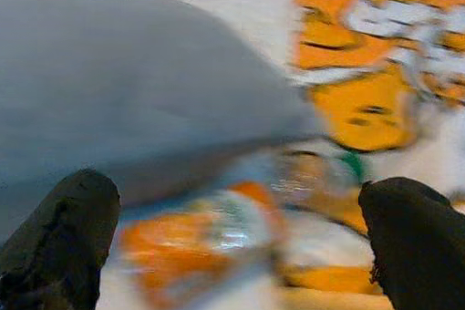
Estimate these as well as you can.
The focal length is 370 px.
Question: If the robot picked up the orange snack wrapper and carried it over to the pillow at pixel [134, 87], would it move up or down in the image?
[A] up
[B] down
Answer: [A] up

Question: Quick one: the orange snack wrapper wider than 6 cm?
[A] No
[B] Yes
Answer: [A] No

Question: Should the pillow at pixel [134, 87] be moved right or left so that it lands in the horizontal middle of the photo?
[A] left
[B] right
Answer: [B] right

